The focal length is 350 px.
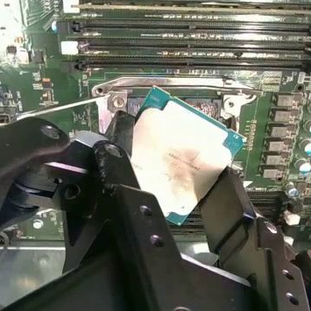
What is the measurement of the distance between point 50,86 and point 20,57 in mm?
24

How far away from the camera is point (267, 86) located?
0.222m

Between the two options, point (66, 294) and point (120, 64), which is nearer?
point (66, 294)

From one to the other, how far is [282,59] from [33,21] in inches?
5.88

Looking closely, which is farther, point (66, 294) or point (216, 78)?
point (216, 78)

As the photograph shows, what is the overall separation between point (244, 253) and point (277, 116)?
0.136m

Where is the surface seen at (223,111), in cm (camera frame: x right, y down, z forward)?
(4.3, -2.8, 22.6)

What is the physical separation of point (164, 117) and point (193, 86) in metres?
0.089

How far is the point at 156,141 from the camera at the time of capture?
0.142m

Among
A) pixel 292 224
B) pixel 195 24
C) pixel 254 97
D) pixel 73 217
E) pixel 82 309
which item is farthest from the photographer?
pixel 292 224

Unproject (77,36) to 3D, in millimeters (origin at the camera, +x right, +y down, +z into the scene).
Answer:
(-44, -67, 199)

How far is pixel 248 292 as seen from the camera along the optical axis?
0.089 meters

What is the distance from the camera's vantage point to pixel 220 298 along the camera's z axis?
82 millimetres

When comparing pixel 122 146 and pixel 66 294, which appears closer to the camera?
pixel 66 294

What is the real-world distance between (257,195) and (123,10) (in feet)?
0.517

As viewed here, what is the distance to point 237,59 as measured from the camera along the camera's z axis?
21.3 centimetres

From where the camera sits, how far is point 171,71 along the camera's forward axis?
21.6 cm

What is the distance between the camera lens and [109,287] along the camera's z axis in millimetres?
69

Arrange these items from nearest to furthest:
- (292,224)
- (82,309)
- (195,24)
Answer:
(82,309) < (195,24) < (292,224)

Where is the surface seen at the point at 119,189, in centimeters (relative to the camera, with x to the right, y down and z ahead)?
(-0.9, 0.9, 9.1)

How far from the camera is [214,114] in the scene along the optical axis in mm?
226

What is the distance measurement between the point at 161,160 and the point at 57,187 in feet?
0.173

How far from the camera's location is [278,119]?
226 mm
